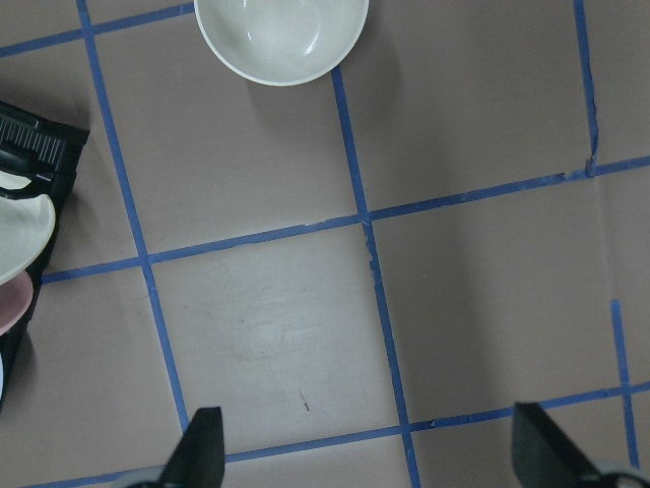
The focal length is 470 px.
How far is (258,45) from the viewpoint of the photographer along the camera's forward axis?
0.456 meters

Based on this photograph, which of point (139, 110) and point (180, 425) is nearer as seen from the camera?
point (139, 110)

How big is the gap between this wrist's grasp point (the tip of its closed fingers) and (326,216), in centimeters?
34.4

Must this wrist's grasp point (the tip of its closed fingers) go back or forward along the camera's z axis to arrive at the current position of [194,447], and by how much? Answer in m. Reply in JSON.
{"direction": "back", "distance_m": 0.040}

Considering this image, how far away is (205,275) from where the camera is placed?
0.504 meters

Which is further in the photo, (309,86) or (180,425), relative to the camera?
(180,425)

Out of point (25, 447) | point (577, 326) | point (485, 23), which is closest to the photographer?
point (485, 23)

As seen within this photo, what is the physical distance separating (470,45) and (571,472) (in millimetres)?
444

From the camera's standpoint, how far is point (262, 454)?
0.530m

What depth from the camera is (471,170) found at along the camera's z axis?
18.94 inches

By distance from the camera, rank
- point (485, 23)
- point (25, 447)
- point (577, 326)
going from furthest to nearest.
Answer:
point (25, 447)
point (577, 326)
point (485, 23)

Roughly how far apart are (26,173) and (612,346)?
24.69 inches

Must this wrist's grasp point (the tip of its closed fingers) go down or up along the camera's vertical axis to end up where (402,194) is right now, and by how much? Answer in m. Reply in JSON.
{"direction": "up", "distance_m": 0.110}

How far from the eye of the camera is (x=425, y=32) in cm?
46.5

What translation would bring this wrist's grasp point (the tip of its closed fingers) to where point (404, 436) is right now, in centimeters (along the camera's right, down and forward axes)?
(7.3, 15.4, 36.2)

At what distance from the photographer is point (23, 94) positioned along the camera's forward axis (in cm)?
48.3

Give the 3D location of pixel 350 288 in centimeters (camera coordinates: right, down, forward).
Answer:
(2.5, 4.5, 50.2)

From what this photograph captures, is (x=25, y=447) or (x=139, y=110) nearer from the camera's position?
(x=139, y=110)

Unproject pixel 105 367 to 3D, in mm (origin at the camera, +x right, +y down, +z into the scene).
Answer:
(-246, 134, 521)

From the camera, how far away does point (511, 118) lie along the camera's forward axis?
473 mm

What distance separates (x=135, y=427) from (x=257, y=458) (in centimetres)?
14.1

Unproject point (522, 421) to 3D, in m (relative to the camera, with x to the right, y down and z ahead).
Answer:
(0.057, 0.051, 0.137)

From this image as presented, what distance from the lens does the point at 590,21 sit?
46.0 cm

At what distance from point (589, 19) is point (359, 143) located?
0.254 meters

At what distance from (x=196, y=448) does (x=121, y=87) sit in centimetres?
45.4

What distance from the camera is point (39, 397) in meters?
0.528

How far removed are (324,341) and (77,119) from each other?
346 mm
